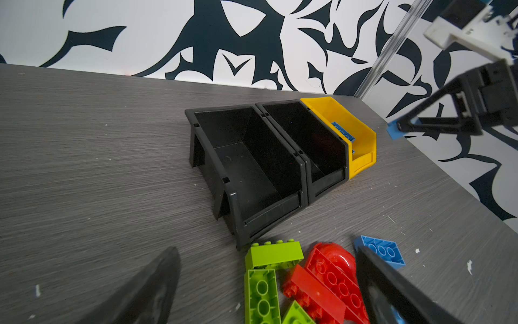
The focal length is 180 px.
> Quick one: is the black bin at pixel column 252, row 168 farther from the lens than the lime green lego at pixel column 261, row 297, or closer?
Farther
> Moving left or right — which one takes the gripper away from the yellow bin at pixel column 326, row 107?
Left
> Which way in the image, up or down, should the robot move the lime green lego at pixel column 261, row 297 to put it at the yellow bin at pixel column 326, row 107?
Up
> Does a forward translation of 900 mm carry the gripper's fingertips past the point level with the yellow bin at pixel column 326, row 107? Write 1 for yes and 0 for no.
1
> Is the yellow bin at pixel column 326, row 107 down or up from the black bin at pixel column 252, row 168, going by the image?
Up
> Is the black bin at pixel column 252, row 168 located left or right of the gripper in the camera view?
Left
